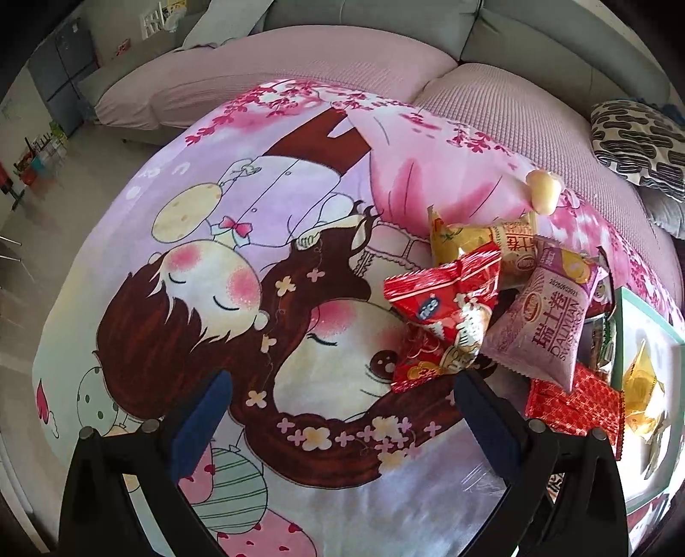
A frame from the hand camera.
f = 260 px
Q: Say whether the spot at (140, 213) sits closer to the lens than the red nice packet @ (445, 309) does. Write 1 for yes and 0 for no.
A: 0
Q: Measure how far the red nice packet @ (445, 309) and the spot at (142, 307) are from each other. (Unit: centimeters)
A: 20.6 centimeters
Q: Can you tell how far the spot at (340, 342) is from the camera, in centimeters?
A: 16.3 centimeters
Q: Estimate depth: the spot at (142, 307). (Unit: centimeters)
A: 16.0 centimeters
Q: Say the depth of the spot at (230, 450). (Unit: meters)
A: 0.133 meters
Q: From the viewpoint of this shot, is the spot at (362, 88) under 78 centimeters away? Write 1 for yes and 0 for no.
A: 1
